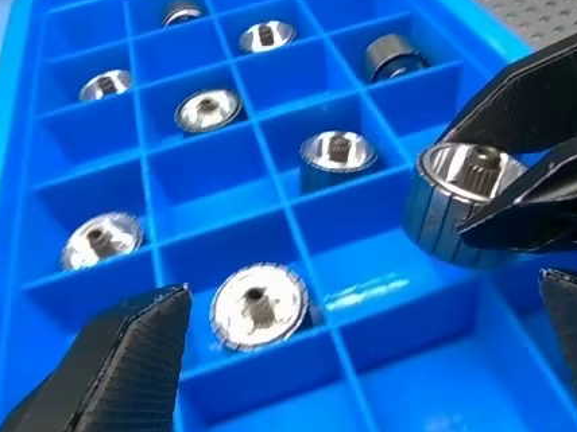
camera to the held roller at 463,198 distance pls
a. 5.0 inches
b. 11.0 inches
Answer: a.
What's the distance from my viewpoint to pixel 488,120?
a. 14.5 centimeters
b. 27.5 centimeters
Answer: a.
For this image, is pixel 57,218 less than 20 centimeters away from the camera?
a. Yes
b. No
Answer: b.
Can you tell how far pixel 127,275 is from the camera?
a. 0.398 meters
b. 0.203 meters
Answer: b.
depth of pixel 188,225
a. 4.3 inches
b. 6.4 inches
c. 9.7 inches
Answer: c.
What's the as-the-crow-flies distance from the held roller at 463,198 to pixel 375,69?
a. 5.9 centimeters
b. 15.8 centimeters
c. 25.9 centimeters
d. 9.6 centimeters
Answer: b.
